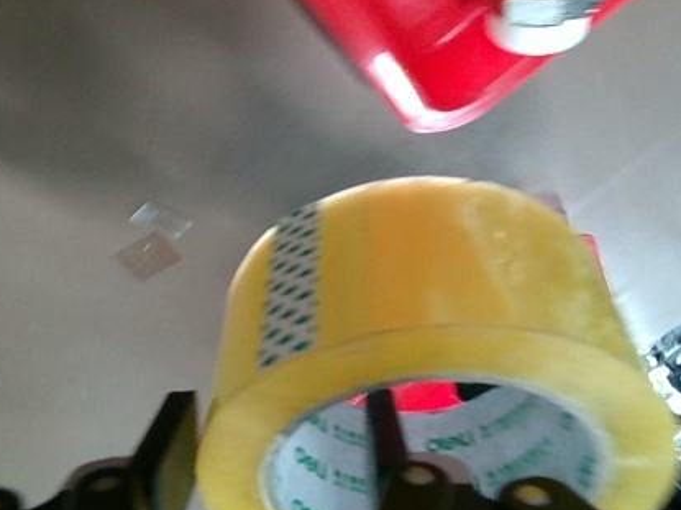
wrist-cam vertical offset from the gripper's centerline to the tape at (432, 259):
up: 5.0 cm
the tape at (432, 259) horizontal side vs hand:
right
